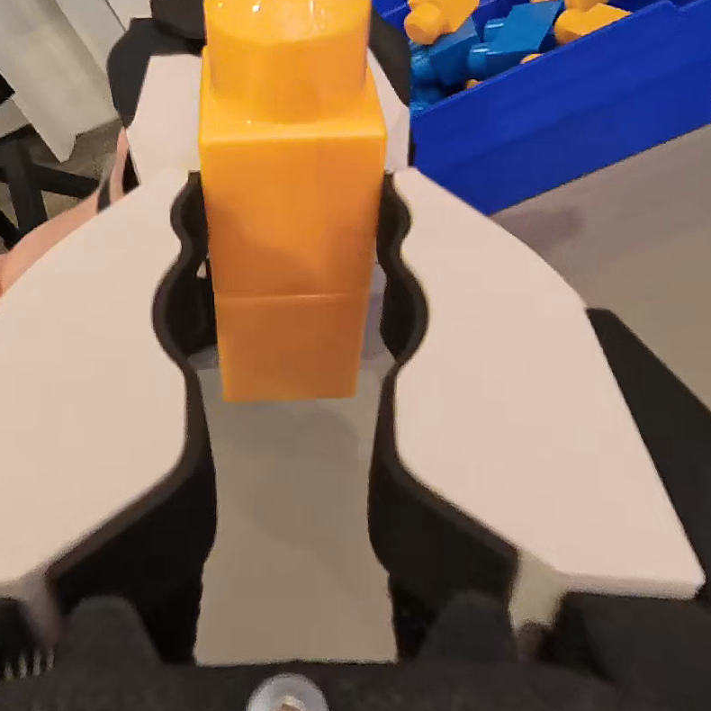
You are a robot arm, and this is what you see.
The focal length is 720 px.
**what depth is the point at (280,345) at
[1] 0.02 metres
[2] 0.08 metres
[3] 0.04 metres
[4] 0.15 metres**
4

**Can you tell how far the point at (165,134) is from the camera?
[1] 0.19 metres
[2] 0.04 metres
[3] 0.09 metres**
1

**distance the point at (373,697) and the point at (184,521)
[1] 0.03 metres
[2] 0.06 metres
[3] 0.12 metres
[4] 0.01 metres**
1

**Which sits in front relative to the camera, the point at (482,125) or the point at (373,697)?
[1] the point at (373,697)
[2] the point at (482,125)**
1

**Distance of the point at (184,521) from the lens?
[1] 0.02 metres
[2] 0.04 metres
[3] 0.08 metres**
3

**Is the point at (579,564) more than 0.14 metres from where the picture was taken?
[1] Yes
[2] No**
2

